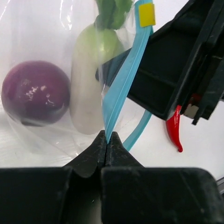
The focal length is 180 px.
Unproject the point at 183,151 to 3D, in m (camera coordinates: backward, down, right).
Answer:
(-0.411, 0.091, 0.163)

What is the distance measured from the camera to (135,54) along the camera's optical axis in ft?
0.440

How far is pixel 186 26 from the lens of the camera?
11.4 centimetres

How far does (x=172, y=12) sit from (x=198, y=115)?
0.351 m

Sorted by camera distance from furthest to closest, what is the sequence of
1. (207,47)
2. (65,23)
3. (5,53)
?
(65,23) > (5,53) > (207,47)

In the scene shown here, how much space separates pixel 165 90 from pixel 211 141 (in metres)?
0.407

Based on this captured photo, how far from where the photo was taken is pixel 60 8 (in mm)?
279

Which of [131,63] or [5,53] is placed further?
[5,53]

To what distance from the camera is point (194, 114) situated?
12.5cm

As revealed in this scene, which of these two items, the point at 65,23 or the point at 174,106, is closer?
the point at 174,106

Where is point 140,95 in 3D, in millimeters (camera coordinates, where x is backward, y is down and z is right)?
(-142, -12, 22)

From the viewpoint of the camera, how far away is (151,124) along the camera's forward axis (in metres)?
0.365

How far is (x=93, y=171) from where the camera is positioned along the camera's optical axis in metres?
0.069

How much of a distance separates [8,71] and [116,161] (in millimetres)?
229

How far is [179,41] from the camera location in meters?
0.123

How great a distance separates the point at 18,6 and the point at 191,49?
24.8cm

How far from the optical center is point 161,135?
379 millimetres
